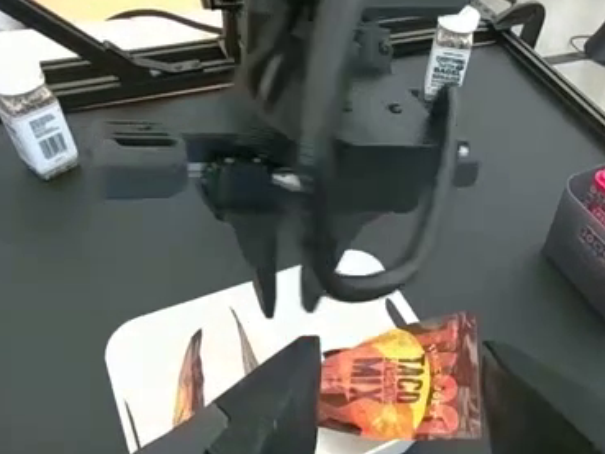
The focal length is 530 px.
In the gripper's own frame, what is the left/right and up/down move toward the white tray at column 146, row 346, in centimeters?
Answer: 14.6 left, 11.3 down
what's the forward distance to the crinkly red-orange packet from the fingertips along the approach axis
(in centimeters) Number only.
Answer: 20.4
